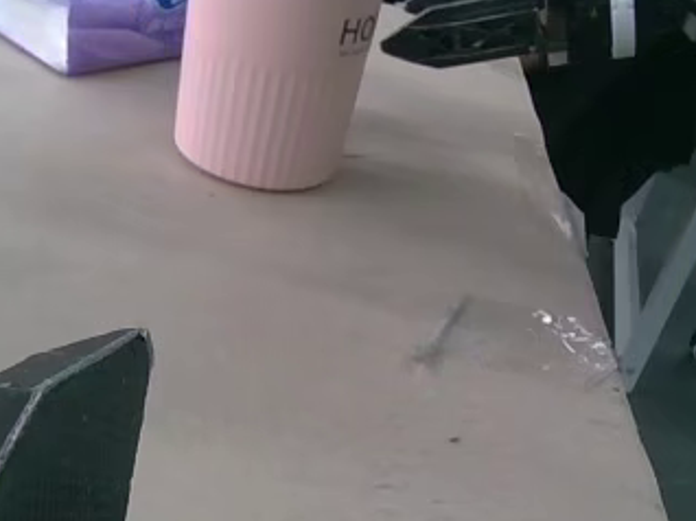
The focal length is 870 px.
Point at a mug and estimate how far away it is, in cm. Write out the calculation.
Position in the image: (276, 53)
Edge pixels: (184, 32), (360, 78)
Size in pixels = √((360 − 184)² + (78 − 32)²) = 182 px
Real size ≈ 7.1 cm
Depth = focal length × real size ÷ size in pixels = 870 × 7.1 ÷ 182 = 33.9 cm
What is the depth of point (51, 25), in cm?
39.5
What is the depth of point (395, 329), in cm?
30.1
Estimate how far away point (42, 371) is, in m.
0.079
